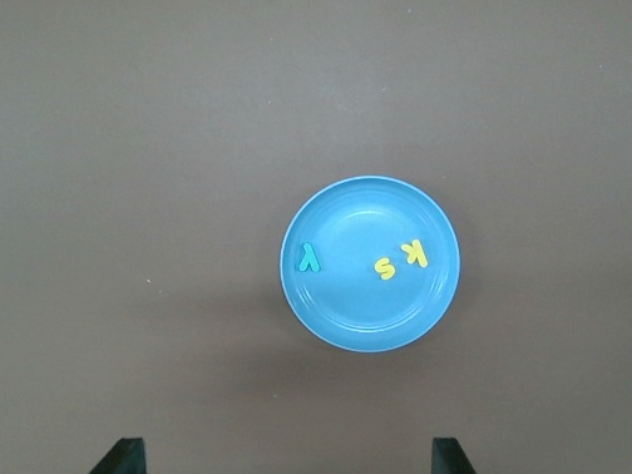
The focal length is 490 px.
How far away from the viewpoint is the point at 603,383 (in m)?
0.568

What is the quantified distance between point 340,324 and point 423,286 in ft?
0.341

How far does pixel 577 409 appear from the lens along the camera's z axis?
1.875 feet

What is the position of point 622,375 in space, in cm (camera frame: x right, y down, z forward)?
(36.8, 16.6, 56.6)

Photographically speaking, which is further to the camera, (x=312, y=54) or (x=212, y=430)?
(x=212, y=430)

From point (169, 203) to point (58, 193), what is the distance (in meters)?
0.128

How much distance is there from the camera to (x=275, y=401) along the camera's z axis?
577 mm

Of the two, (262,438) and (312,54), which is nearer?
(312,54)

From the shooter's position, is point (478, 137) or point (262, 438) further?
point (262, 438)

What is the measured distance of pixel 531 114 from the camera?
537 millimetres

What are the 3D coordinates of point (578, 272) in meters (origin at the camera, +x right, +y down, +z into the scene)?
(0.304, 0.042, 0.555)

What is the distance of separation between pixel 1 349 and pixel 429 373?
0.514 m

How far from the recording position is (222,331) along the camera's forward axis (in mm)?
569

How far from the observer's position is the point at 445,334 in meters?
0.565

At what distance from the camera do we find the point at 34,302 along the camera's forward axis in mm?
569

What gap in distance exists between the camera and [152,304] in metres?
0.567

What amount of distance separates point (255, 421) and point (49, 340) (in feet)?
0.868

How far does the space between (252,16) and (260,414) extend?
45.2 centimetres

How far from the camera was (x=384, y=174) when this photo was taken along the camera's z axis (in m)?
0.547

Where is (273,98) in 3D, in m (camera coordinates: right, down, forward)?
(-0.046, -0.150, 0.540)

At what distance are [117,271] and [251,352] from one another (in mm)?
182
